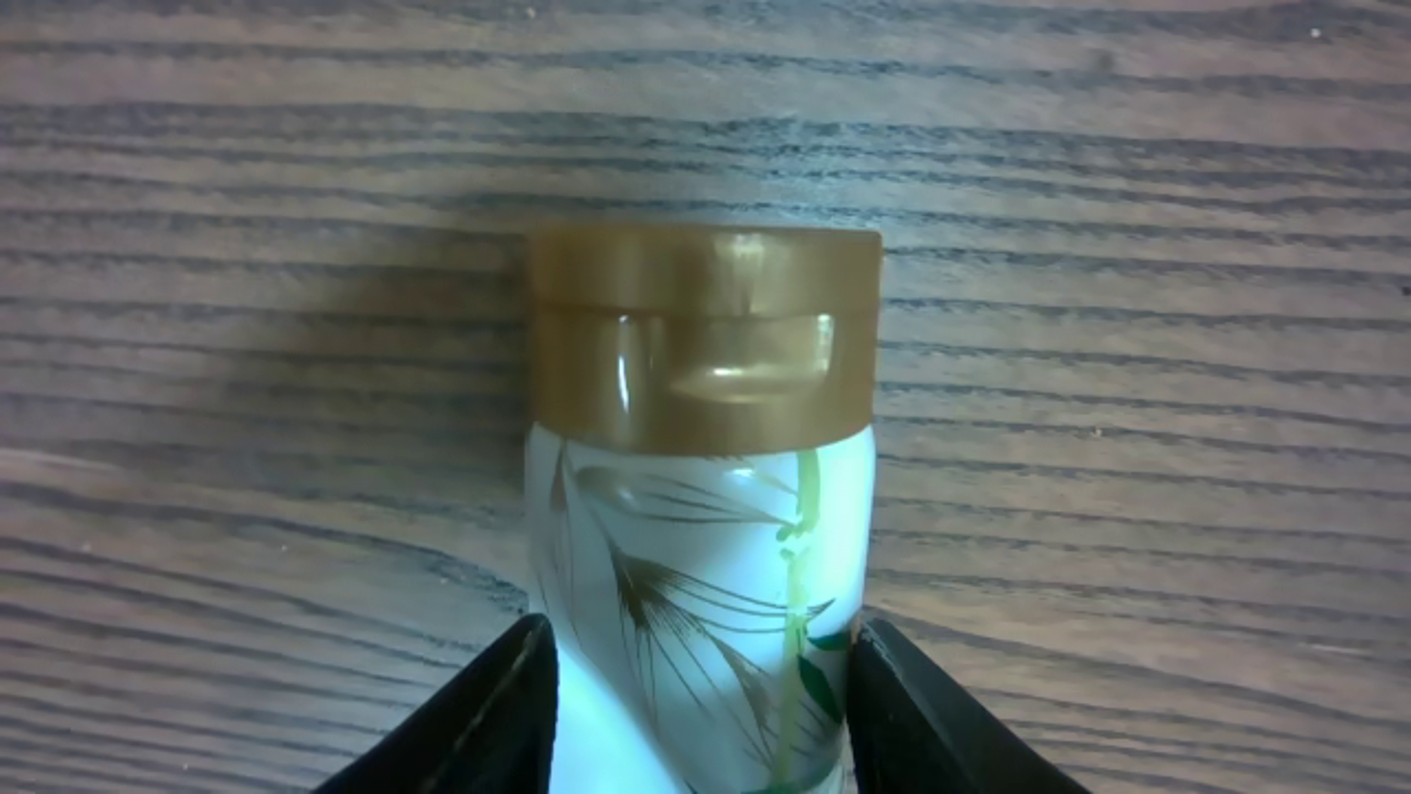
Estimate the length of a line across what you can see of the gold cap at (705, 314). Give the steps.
Actual size ≈ 2.9 cm
Edge pixels: (705, 228), (705, 453)
Size in the image = 453 − 228 = 225 px
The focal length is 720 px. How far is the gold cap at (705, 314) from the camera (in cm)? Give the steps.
Depth = focal length × actual size ÷ size in the image = 720 × 2.9 ÷ 225 = 9.3 cm
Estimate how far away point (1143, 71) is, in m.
0.128
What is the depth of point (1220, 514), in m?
0.139
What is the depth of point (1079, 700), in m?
0.142
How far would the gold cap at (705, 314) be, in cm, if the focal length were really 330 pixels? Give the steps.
Depth = focal length × actual size ÷ size in the image = 330 × 2.9 ÷ 225 = 4.3 cm
